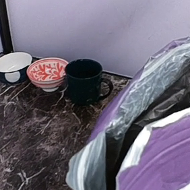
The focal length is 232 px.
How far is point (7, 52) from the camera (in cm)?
80.8
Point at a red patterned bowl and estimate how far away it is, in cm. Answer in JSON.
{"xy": [47, 72], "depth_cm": 62.1}
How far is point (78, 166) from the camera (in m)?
0.091
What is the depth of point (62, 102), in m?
0.574
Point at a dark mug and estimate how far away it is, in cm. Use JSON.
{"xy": [85, 80], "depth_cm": 51.0}
